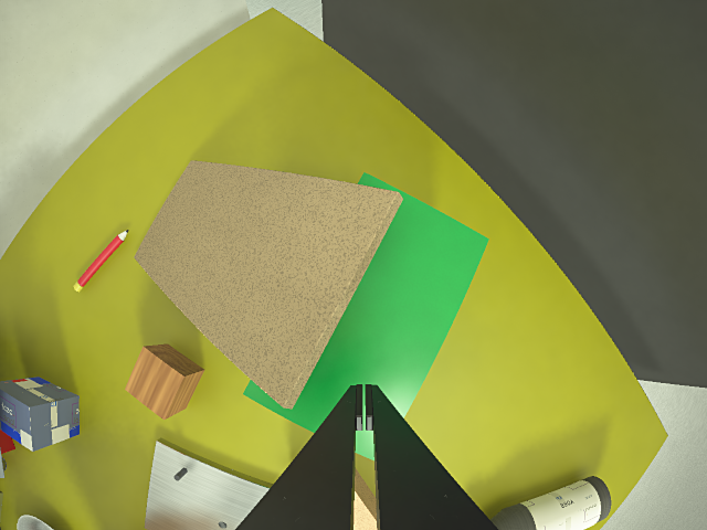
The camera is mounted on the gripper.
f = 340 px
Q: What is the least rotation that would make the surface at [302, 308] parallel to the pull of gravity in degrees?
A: 55
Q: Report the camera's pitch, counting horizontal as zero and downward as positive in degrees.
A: 80
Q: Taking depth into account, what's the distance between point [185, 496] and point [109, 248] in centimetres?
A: 25.1
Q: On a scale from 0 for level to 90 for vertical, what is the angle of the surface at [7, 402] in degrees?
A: 1
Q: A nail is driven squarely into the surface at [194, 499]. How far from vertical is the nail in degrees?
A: 0
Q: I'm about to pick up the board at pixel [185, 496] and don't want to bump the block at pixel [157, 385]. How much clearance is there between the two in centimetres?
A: 4.1
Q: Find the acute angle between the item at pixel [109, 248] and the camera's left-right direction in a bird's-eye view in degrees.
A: 43
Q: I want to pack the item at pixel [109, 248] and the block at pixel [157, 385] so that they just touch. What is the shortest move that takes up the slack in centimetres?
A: 11.1
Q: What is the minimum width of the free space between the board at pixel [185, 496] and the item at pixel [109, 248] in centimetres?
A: 17.2
